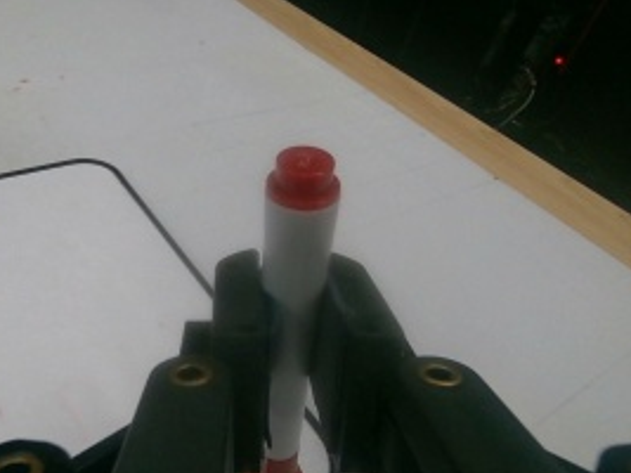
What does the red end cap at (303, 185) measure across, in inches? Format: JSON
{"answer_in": 0.4}
